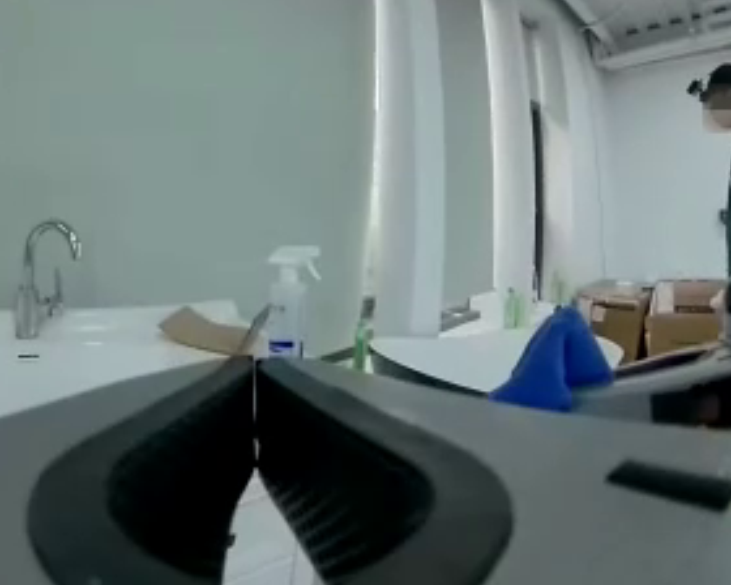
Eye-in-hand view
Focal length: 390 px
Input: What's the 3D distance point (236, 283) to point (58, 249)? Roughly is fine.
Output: around 57 cm
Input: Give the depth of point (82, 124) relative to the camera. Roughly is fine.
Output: around 80 cm
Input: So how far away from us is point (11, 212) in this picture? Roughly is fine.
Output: around 73 cm
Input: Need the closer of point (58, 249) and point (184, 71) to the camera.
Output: point (58, 249)
